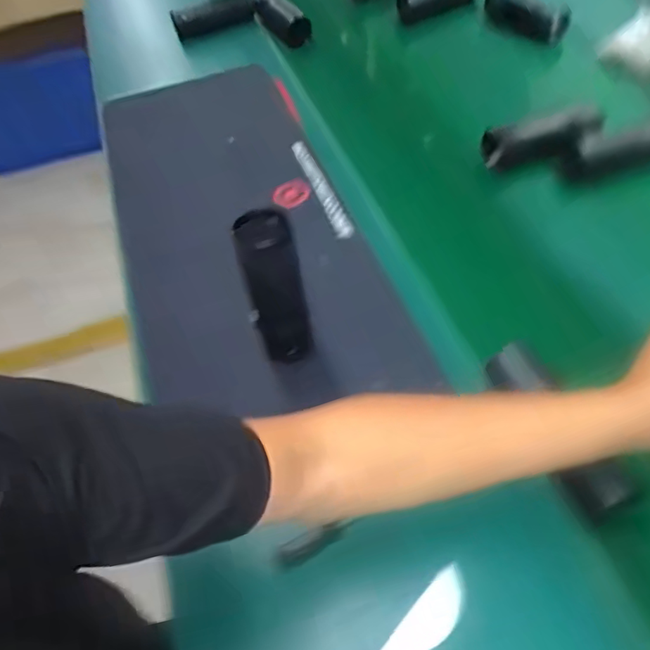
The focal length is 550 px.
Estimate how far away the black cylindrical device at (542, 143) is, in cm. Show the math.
Opposite edges: (481, 153), (603, 121)
Actual size ≈ 18.5 cm
Size in the image = √((603 − 481)² + (153 − 121)²) = 126 px
Depth = focal length × actual size ÷ size in the image = 550 × 18.5 ÷ 126 = 80.8 cm
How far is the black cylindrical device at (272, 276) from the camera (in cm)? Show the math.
Opposite edges: (255, 209), (293, 362)
Actual size ≈ 15.6 cm
Size in the image = √((293 − 255)² + (362 − 209)²) = 158 px
Depth = focal length × actual size ÷ size in the image = 550 × 15.6 ÷ 158 = 54.3 cm
